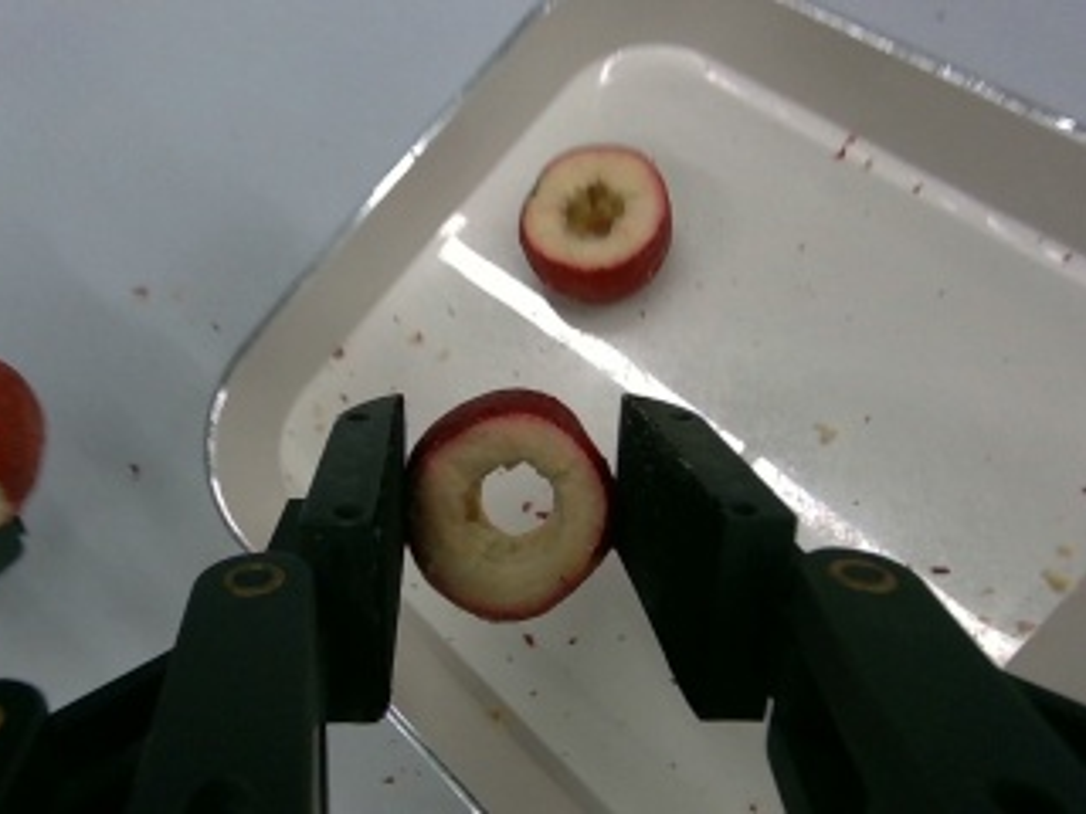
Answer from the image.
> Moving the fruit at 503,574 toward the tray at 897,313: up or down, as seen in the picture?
Up.
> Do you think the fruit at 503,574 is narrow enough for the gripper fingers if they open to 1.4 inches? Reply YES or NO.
YES.
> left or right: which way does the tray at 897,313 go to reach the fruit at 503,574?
Left.
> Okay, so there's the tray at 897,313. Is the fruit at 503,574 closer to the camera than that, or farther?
Closer.
